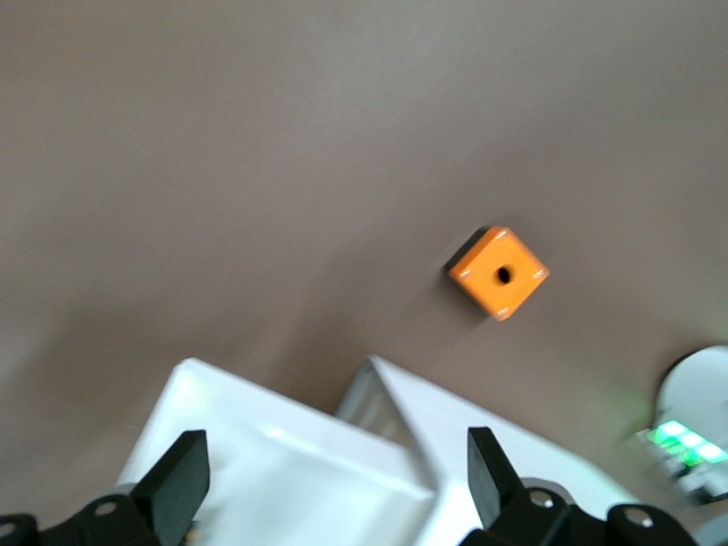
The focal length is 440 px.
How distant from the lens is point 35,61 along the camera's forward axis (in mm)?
448

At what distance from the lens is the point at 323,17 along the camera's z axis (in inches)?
18.84

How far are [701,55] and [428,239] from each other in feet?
1.354

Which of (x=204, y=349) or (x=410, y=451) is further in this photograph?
(x=204, y=349)

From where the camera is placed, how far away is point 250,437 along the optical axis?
31.5 centimetres

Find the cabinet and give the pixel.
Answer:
(284, 454)

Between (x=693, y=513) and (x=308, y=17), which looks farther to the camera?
(x=693, y=513)

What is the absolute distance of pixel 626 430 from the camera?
619mm

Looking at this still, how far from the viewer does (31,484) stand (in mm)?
513

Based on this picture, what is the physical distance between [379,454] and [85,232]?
401 millimetres

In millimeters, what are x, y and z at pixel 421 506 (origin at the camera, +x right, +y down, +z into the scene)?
(35, 151, 284)

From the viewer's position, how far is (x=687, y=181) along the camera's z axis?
0.569 meters

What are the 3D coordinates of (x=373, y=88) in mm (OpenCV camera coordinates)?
(8, -212, 498)

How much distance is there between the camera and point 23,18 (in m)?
0.440

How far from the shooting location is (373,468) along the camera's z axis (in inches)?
11.00

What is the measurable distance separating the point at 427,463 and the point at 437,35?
44.9 cm

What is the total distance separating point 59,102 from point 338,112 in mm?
292

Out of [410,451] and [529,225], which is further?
[529,225]
